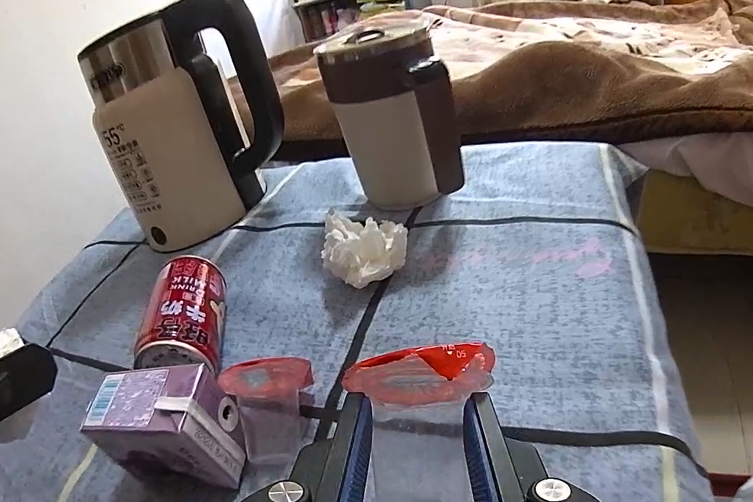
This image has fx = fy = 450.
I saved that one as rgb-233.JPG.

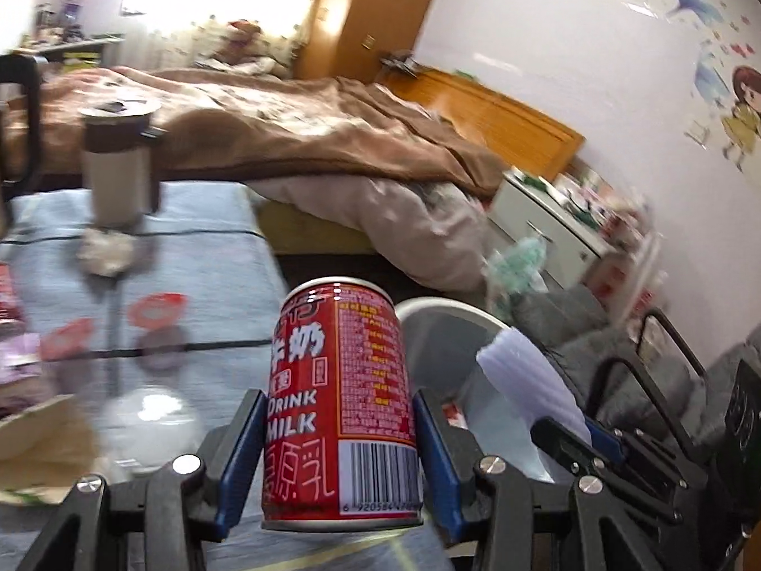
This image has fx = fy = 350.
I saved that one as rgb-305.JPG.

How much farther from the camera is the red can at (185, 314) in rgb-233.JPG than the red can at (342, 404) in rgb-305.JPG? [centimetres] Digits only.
13.1

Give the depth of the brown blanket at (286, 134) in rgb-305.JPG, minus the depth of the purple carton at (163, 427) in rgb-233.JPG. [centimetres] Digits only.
62.5

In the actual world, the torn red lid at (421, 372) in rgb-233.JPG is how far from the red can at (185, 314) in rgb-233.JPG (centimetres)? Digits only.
16.9

